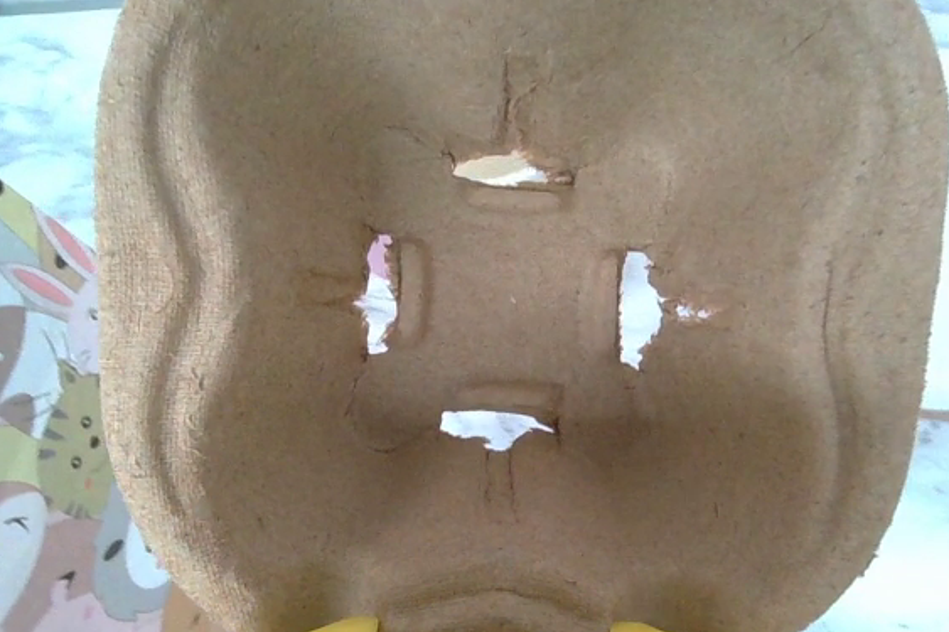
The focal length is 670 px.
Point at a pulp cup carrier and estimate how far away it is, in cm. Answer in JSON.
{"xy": [506, 243], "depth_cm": 11.2}
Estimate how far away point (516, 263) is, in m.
0.113
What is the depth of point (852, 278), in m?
0.084
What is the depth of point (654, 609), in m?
0.090
